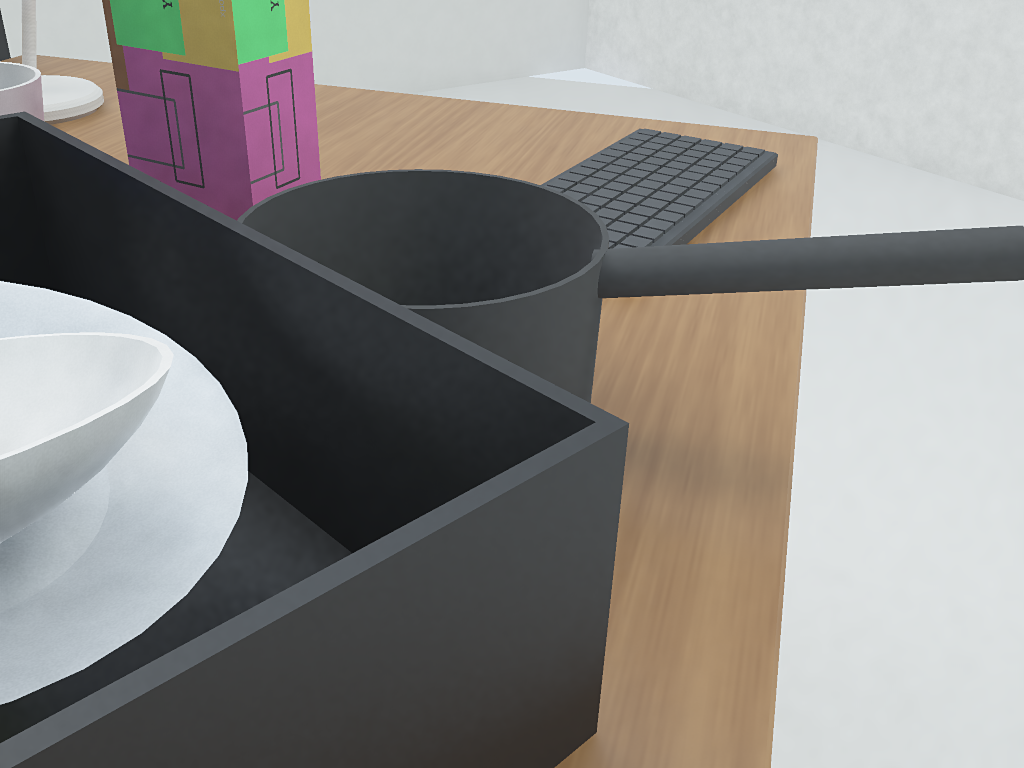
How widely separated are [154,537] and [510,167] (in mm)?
587

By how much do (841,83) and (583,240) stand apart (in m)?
3.824

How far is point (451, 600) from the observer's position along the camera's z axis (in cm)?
23.9

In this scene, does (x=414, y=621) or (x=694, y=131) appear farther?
(x=694, y=131)

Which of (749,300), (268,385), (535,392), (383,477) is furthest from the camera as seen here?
(749,300)

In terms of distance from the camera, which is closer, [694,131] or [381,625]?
[381,625]

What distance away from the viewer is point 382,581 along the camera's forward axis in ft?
0.715

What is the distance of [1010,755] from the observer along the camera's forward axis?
4.597 feet

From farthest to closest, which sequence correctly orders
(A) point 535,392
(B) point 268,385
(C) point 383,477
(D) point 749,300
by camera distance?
1. (D) point 749,300
2. (B) point 268,385
3. (C) point 383,477
4. (A) point 535,392

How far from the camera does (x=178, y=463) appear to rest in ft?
1.105

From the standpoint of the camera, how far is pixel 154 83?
56.6cm

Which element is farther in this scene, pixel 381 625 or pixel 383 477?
pixel 383 477

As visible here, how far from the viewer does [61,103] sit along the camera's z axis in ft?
2.971

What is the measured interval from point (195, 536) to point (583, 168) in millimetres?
551

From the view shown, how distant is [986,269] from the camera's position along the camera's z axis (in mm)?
391

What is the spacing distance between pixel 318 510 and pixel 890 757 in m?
1.250

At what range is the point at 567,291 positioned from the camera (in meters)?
0.408

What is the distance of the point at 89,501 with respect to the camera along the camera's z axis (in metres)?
0.326

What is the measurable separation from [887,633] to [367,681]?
5.097 feet

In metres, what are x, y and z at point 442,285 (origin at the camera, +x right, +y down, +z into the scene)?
(-0.039, -0.055, 0.555)

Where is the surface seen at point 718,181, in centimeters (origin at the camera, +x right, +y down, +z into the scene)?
(16.0, -15.7, 77.0)

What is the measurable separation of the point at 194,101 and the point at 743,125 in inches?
155.66

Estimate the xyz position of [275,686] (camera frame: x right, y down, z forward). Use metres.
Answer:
(-0.049, 0.063, 0.206)
